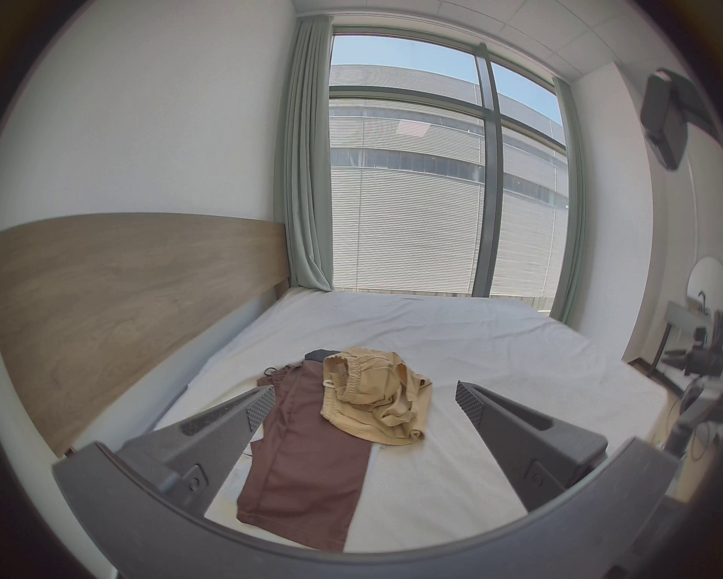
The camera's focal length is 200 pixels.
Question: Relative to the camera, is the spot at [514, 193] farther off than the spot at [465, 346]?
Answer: Yes.

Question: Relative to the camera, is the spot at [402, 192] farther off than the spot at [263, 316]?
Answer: Yes.

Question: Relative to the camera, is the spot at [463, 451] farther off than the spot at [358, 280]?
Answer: No.

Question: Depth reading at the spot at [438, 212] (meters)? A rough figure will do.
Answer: 1.5 m.

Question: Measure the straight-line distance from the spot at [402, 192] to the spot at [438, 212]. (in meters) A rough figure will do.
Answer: 0.3 m.

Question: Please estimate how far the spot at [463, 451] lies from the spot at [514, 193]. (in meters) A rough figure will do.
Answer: 1.9 m.

